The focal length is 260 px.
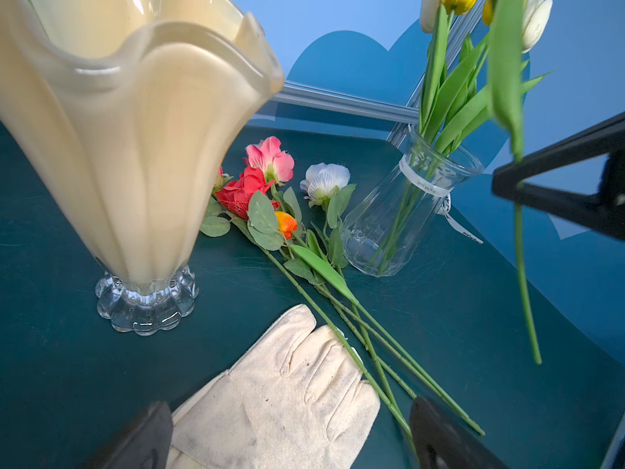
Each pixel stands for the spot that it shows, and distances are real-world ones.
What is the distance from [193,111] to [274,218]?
0.224 m

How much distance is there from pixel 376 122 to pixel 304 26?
30.5 cm

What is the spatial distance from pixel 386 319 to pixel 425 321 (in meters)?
0.068

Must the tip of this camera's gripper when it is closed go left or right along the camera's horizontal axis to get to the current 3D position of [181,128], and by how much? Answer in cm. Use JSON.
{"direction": "left", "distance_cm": 4.9}

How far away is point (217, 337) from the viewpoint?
247mm

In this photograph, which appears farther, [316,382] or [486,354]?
[486,354]

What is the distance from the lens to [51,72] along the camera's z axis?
73 mm

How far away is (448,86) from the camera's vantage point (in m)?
0.301

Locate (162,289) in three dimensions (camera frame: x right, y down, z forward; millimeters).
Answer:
(-129, 44, 214)

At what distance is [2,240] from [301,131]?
0.502 meters

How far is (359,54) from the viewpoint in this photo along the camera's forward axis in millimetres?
609

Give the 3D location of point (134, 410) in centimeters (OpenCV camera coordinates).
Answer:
(-13.9, 12.8, 18.7)

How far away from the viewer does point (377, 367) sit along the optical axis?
295 mm

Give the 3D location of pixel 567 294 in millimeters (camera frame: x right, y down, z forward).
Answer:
(520, 117, 575)

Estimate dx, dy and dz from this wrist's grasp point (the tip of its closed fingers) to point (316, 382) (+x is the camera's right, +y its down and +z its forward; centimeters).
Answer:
(1.0, 8.1, 16.1)

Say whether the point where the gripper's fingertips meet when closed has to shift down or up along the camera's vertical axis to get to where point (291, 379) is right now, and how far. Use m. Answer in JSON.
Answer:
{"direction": "down", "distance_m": 0.076}

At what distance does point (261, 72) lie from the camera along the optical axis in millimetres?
110

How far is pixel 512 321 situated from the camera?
18.11 inches

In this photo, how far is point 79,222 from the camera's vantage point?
0.142 meters

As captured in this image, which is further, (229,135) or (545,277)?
(545,277)

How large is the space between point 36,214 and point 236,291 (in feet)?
0.712

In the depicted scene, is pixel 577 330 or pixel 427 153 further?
pixel 577 330

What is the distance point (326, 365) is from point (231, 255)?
16.0 centimetres

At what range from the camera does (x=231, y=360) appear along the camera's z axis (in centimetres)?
23.9

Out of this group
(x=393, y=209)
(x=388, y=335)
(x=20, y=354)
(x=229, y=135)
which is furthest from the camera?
(x=393, y=209)

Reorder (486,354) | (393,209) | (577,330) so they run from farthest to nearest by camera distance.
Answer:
1. (577,330)
2. (486,354)
3. (393,209)

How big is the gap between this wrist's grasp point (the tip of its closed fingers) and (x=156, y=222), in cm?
11.5
